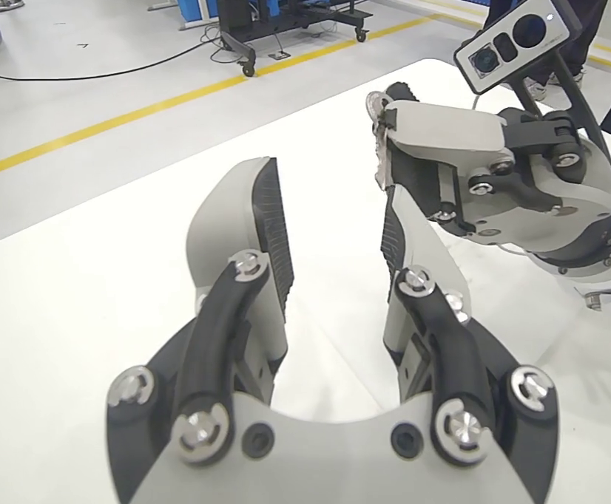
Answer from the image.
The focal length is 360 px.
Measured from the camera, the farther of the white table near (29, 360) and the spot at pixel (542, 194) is the white table near (29, 360).
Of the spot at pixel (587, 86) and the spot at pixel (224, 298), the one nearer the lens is the spot at pixel (224, 298).
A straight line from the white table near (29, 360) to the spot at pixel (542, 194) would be 389 millimetres long.
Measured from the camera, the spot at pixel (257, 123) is 1787 millimetres away.
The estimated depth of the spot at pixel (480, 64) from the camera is 196 millimetres.
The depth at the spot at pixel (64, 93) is 2082 millimetres.
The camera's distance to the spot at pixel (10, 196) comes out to 1523 millimetres.
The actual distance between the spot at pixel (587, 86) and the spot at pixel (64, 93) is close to 3210 millimetres.
